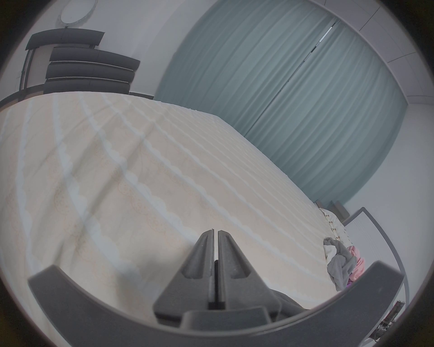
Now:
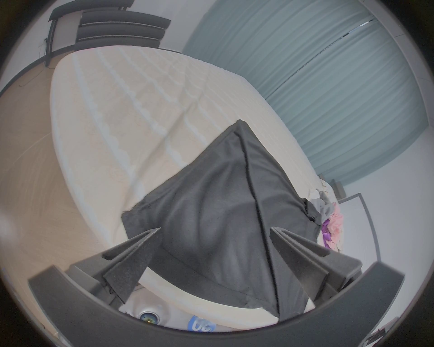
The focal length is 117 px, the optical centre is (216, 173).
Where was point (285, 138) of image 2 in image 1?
[280, 184]
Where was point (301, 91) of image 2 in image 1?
[281, 119]
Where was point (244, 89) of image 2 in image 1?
[219, 131]
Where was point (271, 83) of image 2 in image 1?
[248, 117]
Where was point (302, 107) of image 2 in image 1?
[284, 136]
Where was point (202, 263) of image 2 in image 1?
out of view
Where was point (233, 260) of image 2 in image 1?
out of view
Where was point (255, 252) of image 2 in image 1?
out of view
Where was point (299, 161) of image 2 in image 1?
[302, 207]
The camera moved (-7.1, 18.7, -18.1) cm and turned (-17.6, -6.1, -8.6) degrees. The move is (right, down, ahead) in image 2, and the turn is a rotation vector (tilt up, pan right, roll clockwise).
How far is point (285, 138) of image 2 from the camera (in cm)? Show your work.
Same point in image 1: (280, 184)
Lens distortion: too large to triangulate
Depth: about 73.3 cm
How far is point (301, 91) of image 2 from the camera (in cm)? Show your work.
Same point in image 1: (281, 119)
Lens distortion: too large to triangulate
Depth: about 100.7 cm
